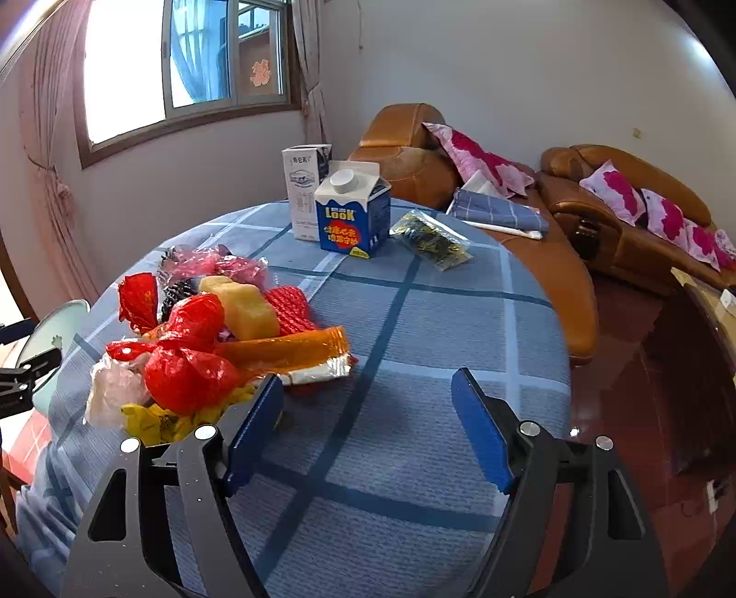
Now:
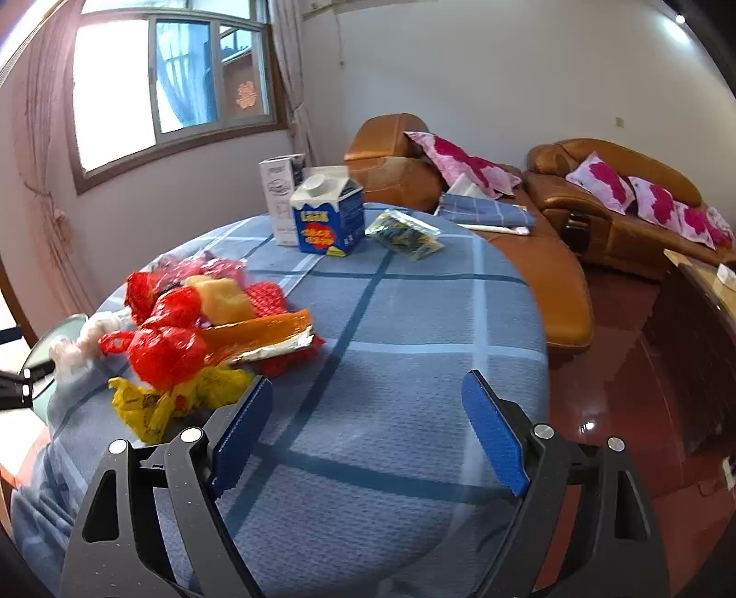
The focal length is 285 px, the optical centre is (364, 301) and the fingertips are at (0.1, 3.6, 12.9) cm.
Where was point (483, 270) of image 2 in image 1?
[512, 288]
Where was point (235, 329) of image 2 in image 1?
[261, 346]
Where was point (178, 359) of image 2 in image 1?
[205, 388]
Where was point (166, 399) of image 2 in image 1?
[188, 425]
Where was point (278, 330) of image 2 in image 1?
[310, 351]
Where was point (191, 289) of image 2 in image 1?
[212, 298]
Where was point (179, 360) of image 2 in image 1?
[206, 390]
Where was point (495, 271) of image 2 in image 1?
[524, 291]
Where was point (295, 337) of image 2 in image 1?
[331, 362]
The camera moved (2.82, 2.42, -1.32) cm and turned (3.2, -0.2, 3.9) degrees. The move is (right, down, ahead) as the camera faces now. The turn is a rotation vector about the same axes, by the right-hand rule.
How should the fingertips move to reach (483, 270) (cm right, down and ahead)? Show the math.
Match in image 1: (512, 288)
Lens distortion: too large to triangulate
Depth by eye ≈ 28.0 cm
Right of the camera ≈ 12.5 cm
Down from the camera ≈ -3.3 cm
Offset = (right, down, depth) − fingertips = (12.5, -3.3, 28.0) − (0.1, 3.6, 12.9) = (12.4, -6.9, 15.1) cm
If I closed now, would that point be between the fingertips? no
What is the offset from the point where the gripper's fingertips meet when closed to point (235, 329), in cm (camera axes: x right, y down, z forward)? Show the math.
Match in image 1: (261, 346)
Lens distortion: small
With the camera's turn undone = (261, 346) rotated by (-3.2, 0.2, -3.9) degrees = (265, 369)
Disparity in y = 369 − 329 = 40 px
Pixels from centre = 369 − 301 = 68 px
Depth = (focal length × move down − pixels from centre × move ahead) ÷ disparity = (285 × 2.42 − 68 × (-1.32)) ÷ 40 = (689.7 − (-89.76)) ÷ 40 = 779.46 ÷ 40 = 19.5 cm
Right of the camera ≈ -9.5 cm
Down from the camera ≈ 2.0 cm
Offset = (right, down, depth) − fingertips = (-9.5, 2.0, 19.5) − (0.1, 3.6, 12.9) = (-9.6, -1.6, 6.6) cm
If I closed now, would that point be between the fingertips? no
